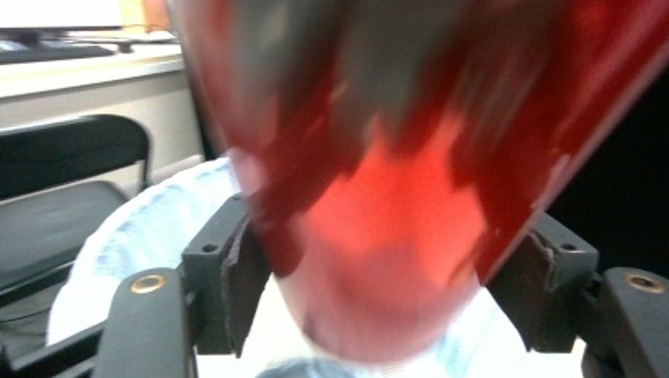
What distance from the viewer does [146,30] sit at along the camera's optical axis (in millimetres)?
1883

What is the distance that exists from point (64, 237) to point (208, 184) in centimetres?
92.5

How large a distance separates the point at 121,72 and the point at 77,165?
2.364 feet

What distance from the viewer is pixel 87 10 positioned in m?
1.45

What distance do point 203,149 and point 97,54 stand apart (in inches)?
20.88

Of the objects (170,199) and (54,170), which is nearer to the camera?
(170,199)

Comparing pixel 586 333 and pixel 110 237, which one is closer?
pixel 586 333

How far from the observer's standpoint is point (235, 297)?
7.4 cm

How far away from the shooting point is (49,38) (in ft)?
4.67

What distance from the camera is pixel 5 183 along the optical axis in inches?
28.60

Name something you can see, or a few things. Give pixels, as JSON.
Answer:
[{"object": "blurred can", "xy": [400, 181]}]

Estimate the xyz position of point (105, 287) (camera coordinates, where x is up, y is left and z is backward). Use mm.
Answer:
(-43, 100, -154)

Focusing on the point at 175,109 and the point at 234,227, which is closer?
the point at 234,227

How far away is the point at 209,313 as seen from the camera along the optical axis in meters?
0.07

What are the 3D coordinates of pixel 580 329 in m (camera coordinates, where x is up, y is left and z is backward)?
(-0.028, -0.049, -0.070)

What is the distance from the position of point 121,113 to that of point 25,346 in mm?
869

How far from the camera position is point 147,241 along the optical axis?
20.8cm

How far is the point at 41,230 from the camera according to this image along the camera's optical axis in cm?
94.0
